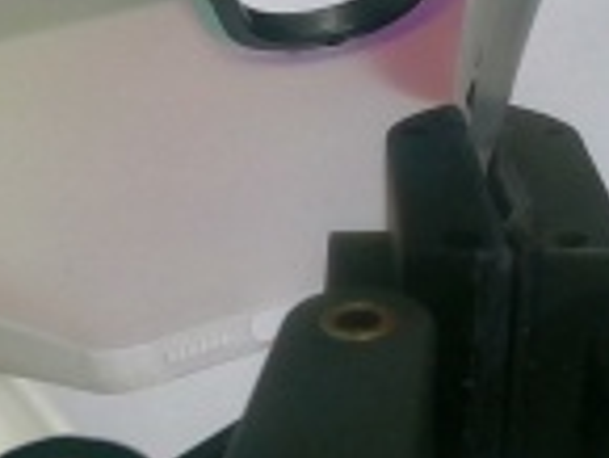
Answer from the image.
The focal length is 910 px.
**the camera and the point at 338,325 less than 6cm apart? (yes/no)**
No.

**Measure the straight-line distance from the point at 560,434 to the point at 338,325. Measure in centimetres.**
2.6cm.

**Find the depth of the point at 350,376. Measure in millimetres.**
73mm.

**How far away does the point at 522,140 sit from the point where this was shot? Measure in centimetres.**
11.4cm.

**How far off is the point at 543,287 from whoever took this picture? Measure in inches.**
3.3in.

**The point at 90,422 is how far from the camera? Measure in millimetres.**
287mm.

